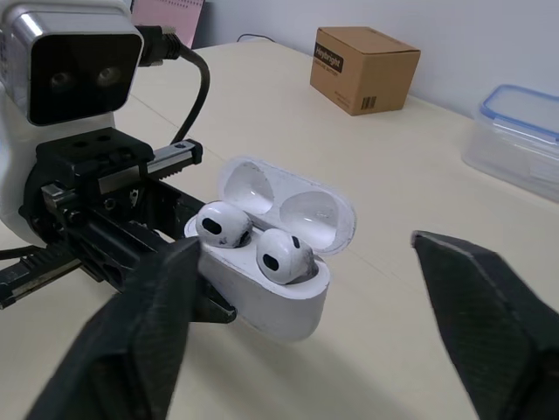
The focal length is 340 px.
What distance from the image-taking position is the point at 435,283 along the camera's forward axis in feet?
0.290

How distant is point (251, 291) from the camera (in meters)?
0.105

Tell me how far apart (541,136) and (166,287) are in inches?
17.86

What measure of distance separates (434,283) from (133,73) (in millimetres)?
134

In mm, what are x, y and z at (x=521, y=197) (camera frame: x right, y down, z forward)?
(287, -18, 401)

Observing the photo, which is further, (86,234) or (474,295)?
(86,234)

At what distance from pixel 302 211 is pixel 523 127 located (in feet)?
1.310

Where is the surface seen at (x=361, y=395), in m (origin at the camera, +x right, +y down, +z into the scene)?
(0.049, 0.114, 0.209)

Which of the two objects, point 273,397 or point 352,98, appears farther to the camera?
point 352,98

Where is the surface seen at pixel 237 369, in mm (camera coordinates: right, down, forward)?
(-29, 100, 215)

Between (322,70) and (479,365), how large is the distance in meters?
0.572

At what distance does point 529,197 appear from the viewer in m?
0.402

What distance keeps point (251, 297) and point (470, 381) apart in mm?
61

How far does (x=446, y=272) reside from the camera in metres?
0.083

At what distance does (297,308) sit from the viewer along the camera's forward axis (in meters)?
0.101

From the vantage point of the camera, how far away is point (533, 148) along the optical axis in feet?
1.266

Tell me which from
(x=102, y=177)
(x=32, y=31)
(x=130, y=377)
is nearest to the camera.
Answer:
(x=130, y=377)

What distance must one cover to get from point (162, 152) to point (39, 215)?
6.0cm

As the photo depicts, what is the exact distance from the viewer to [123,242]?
0.426ft

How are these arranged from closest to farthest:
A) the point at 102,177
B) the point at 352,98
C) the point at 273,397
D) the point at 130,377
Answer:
the point at 130,377, the point at 102,177, the point at 273,397, the point at 352,98

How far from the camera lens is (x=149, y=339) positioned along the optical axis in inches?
2.47

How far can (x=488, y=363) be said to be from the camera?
0.219 ft

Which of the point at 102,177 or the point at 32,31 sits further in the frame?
the point at 102,177
